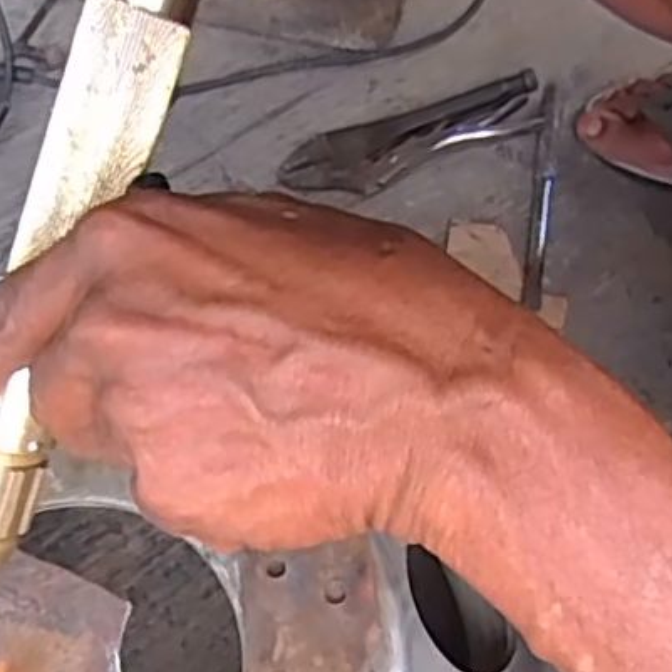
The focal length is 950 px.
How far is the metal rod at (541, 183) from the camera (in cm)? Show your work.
Edge pixels: (551, 83), (531, 309)
Physical span across the view ≈ 17.2 cm
Apparent span = √((551 − 531)² + (309 − 83)²) = 227 px
Distance from the camera = focal length × physical span / apparent span = 950 × 17.2 / 227 = 72.0 cm
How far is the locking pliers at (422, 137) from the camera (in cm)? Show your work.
Edge pixels: (277, 179), (529, 100)
Physical span across the view ≈ 20.5 cm
Apparent span = √((529 − 277)² + (179 − 100)²) = 264 px
Distance from the camera = focal length × physical span / apparent span = 950 × 20.5 / 264 = 73.8 cm
